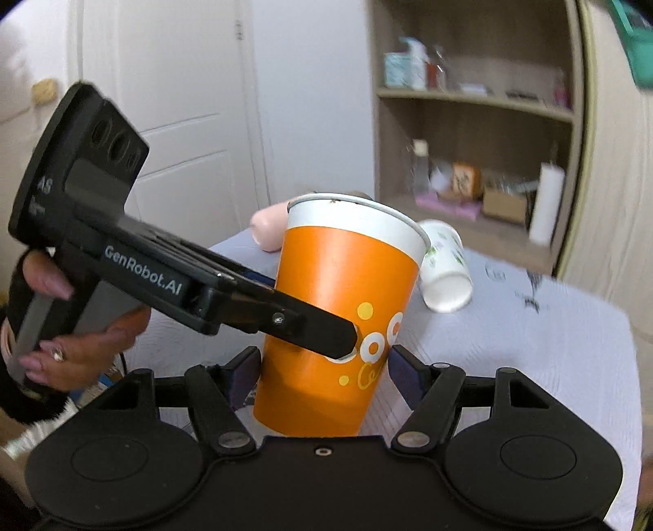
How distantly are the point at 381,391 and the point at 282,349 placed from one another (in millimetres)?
121

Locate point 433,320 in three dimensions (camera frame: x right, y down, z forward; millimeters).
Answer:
(105, 34, 277)

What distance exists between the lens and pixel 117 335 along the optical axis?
14.4cm

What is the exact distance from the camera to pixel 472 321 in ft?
0.885

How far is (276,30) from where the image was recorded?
3.400ft

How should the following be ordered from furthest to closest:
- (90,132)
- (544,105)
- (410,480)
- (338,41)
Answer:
(338,41), (544,105), (90,132), (410,480)

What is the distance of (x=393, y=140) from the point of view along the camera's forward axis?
2.403 ft

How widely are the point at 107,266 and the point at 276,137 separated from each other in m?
1.509

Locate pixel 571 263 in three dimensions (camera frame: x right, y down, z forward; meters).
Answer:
(0.478, -0.041, 0.438)

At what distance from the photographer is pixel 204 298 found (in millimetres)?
89

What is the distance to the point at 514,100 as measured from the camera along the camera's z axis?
42.9 centimetres

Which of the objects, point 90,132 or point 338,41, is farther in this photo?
point 338,41

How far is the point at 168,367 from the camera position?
0.244 metres

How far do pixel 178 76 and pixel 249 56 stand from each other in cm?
39.3

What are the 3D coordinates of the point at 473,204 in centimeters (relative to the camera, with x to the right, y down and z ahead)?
(40.4, -22.0, 73.1)

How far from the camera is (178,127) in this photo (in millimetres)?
1063

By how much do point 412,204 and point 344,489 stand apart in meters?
0.818

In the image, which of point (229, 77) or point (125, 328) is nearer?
point (125, 328)

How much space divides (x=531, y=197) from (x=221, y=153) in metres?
1.276

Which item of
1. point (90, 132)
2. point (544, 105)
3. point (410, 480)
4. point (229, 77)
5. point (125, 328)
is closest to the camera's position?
point (410, 480)

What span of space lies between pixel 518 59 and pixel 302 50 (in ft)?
2.985

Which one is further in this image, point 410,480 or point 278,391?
point 278,391

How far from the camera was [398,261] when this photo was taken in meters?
0.123
